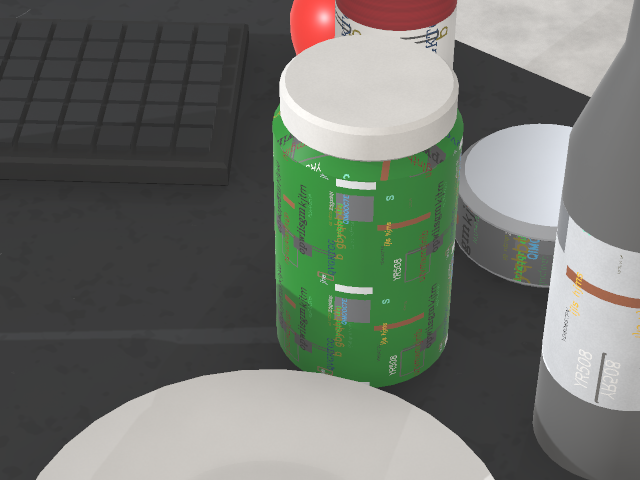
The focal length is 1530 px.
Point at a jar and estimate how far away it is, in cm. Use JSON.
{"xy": [365, 207], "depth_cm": 56.0}
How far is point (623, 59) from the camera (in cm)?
49.8
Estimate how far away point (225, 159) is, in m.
0.728
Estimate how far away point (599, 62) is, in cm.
195.1
